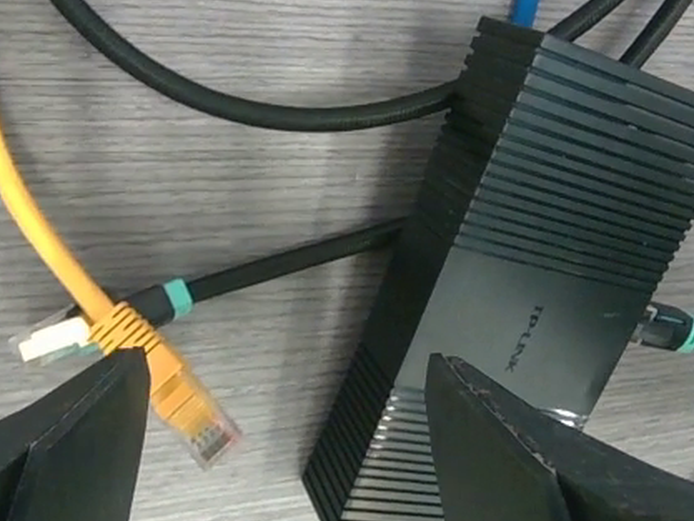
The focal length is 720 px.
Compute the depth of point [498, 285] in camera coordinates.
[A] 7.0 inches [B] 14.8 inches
A
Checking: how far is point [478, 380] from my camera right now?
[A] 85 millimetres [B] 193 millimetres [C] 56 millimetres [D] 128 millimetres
D
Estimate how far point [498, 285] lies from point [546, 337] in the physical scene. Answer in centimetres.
2.3 centimetres.
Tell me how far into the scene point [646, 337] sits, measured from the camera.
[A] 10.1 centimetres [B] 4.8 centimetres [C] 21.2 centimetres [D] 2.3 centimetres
C
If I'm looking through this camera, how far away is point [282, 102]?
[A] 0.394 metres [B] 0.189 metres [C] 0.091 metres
B
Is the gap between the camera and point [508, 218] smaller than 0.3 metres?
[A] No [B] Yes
B
